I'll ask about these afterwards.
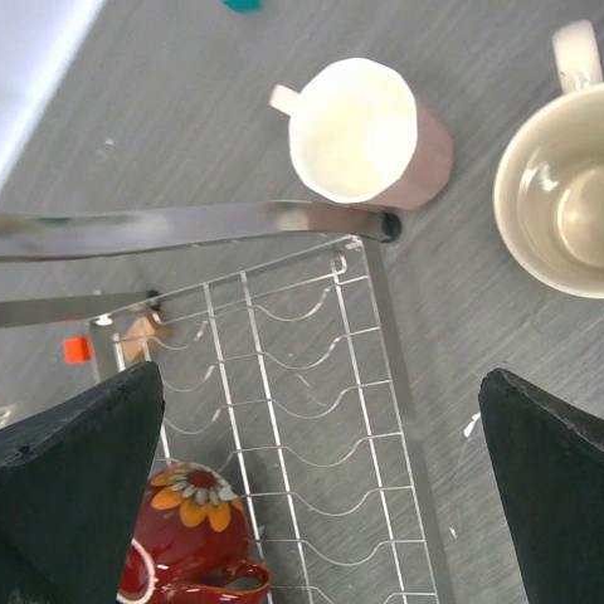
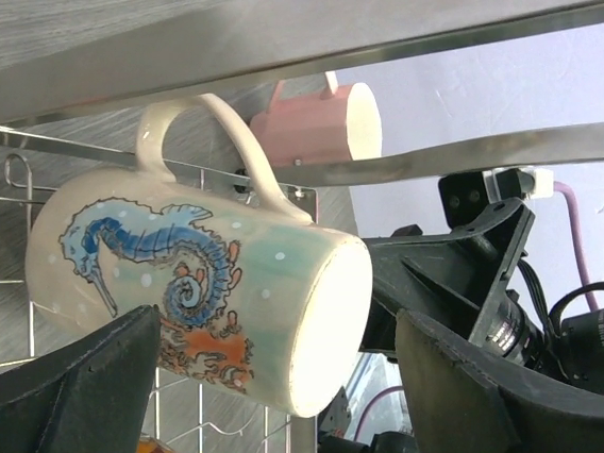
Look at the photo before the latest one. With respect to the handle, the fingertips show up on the left side of the frame.
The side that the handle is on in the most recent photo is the left.
